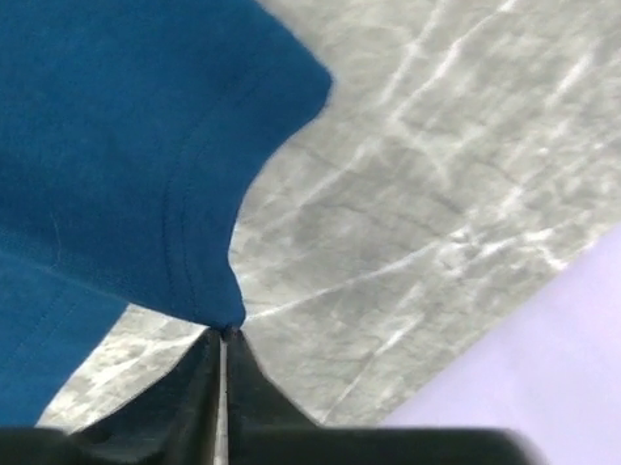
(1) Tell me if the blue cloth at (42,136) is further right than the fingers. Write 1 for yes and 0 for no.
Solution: 0
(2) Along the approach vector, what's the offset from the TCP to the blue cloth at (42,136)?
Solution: Depth-wise, along the approach, the blue cloth at (42,136) lies in front of the fingers by 4.1 cm.
